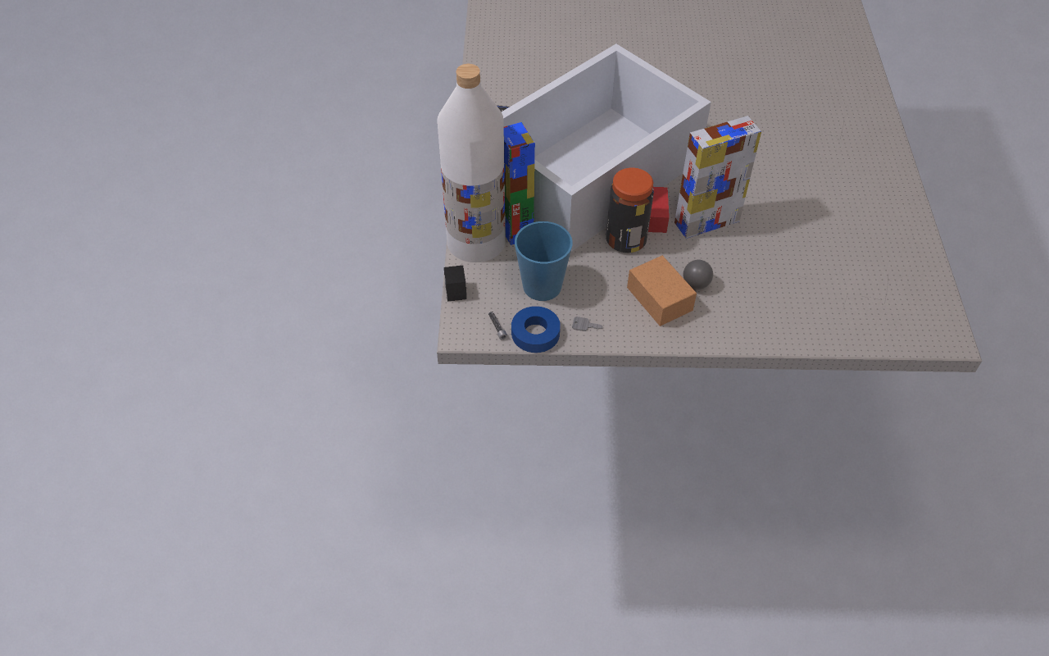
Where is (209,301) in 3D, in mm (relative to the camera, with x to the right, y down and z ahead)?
(-756, -64, 2395)

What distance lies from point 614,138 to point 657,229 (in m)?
0.217

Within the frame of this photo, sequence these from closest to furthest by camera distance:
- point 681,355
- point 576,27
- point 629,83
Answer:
point 681,355, point 629,83, point 576,27

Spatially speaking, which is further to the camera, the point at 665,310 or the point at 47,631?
the point at 47,631

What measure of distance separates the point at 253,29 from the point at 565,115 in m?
1.814

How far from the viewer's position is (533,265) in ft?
4.466

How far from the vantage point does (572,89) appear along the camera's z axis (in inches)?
62.28

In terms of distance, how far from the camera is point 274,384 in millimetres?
2244

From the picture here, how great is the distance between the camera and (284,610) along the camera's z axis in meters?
1.916

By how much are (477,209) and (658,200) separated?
0.297m

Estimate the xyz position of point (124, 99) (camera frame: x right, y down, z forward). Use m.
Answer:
(-1.147, -0.654, 2.862)

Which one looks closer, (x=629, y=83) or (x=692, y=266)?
(x=692, y=266)

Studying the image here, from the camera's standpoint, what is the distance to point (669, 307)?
1.381 metres

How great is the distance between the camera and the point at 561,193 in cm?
141.3

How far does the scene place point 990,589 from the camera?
6.392ft

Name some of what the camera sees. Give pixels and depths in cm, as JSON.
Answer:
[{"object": "box", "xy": [518, 179], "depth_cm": 140.1}, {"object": "jar", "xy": [629, 210], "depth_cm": 141.6}]

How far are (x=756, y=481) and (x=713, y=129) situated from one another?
949 millimetres

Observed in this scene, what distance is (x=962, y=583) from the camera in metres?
1.956
